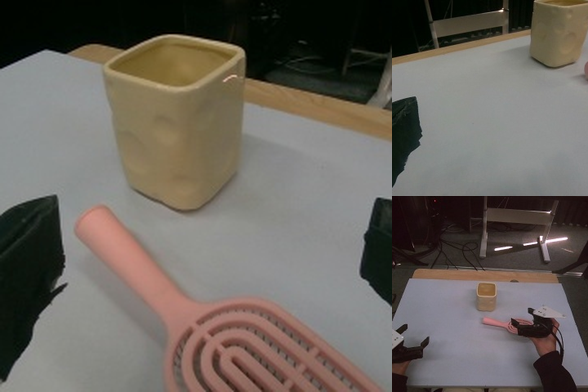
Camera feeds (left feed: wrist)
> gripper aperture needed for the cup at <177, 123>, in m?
~0.098 m
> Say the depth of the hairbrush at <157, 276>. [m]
~0.217 m
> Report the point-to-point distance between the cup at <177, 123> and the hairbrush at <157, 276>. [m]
~0.097 m
